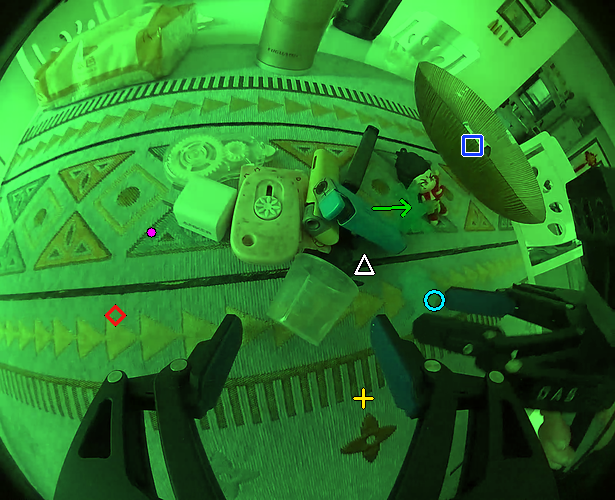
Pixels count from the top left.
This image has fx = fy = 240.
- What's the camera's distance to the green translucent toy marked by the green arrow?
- 176 millimetres from the camera.
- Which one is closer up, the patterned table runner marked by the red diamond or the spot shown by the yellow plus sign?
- The patterned table runner marked by the red diamond is in front.
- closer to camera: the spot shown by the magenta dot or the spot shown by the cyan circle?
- The spot shown by the magenta dot, by the look of it.
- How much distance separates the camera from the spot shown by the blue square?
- Roughly 154 millimetres from the viewpoint.
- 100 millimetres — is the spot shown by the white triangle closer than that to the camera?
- no
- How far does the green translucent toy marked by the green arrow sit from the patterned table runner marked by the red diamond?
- That's roughly 223 millimetres.
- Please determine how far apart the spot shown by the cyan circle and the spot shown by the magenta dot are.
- I get 202 millimetres.
